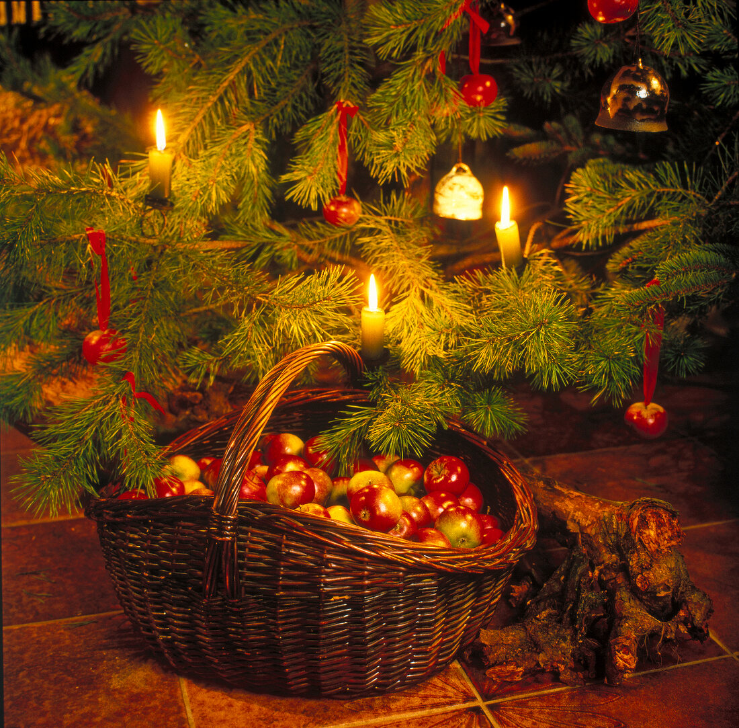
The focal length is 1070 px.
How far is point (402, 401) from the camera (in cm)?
121.5
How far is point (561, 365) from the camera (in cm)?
117.8
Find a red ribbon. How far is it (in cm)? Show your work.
Pixel: (652, 349)
Edges: (648, 403), (658, 281)
Size in pixels = √((658 - 648)² + (403 - 281)²) = 122 px
Physical size ≈ 14.1 cm
Depth = focal length · physical size / size in pixels = 1070 · 14.1 / 122 = 123.7 cm
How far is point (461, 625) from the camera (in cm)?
116.1
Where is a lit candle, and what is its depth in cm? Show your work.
Pixel: (160, 163)
Edges: (159, 199), (160, 109)
Size in pixels = √((160 - 159)² + (199 - 109)²) = 90 px
Physical size ≈ 10.7 cm
Depth = focal length · physical size / size in pixels = 1070 · 10.7 / 90 = 127.2 cm
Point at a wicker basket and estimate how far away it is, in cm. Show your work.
Pixel: (304, 564)
Edges: (105, 556), (511, 567)
Size in pixels = √((511 - 105)² + (567 - 556)²) = 406 px
Physical size ≈ 41.9 cm
Depth = focal length · physical size / size in pixels = 1070 · 41.9 / 406 = 110.4 cm
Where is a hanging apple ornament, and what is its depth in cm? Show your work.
Pixel: (650, 409)
Edges: (645, 437), (658, 281)
Size in pixels = √((658 - 645)² + (437 - 281)²) = 157 px
Physical size ≈ 18.8 cm
Depth = focal length · physical size / size in pixels = 1070 · 18.8 / 157 = 128.1 cm
